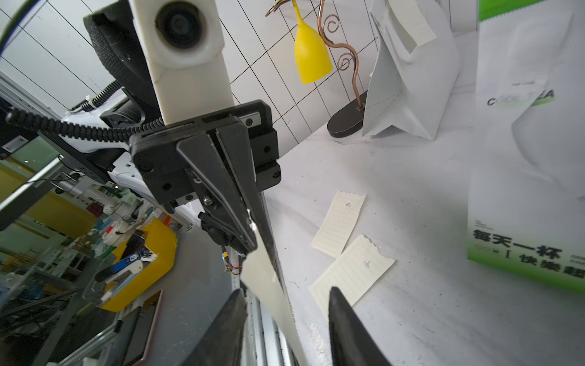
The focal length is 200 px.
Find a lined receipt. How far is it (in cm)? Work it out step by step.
Location: (336, 229)
Opposite edges: (324, 252), (353, 193)
Size in the image = √((353 - 324)² + (252 - 193)²) = 66 px
Physical size ≈ 12.7 cm
Depth = focal length · physical size / size in the image = 200 · 12.7 / 66 = 38.5 cm
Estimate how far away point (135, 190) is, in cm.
42.4
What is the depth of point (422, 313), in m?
0.253
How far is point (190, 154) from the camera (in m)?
0.122
